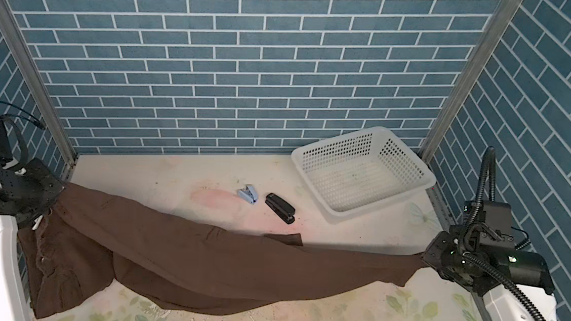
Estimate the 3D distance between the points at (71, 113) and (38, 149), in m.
0.146
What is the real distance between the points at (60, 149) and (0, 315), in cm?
93.3
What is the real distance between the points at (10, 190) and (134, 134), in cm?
81.5
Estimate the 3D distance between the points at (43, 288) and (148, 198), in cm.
43.5
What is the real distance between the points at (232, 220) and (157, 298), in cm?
30.8
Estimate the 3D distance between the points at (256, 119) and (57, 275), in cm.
70.7
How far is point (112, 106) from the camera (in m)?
1.113
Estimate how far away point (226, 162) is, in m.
1.224
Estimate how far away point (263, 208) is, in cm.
110.8
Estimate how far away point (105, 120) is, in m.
1.167
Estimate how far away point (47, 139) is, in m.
1.154
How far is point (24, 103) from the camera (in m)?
1.015
